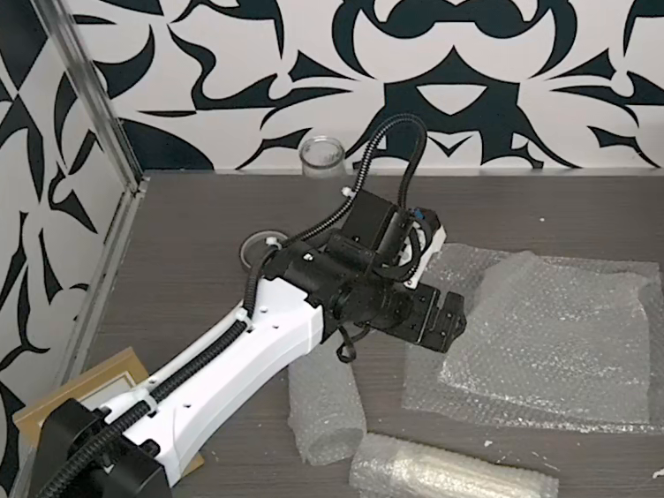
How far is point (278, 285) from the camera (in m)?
0.564
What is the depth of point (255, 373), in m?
0.526
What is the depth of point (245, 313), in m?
0.516
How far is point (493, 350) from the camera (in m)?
0.979
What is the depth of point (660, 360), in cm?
97.8
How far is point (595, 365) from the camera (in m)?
0.973
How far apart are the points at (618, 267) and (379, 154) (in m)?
0.469
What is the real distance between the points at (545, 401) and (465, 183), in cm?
44.2
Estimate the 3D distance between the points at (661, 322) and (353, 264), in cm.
58.1
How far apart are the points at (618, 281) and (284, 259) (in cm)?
62.0
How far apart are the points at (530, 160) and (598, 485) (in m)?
0.606
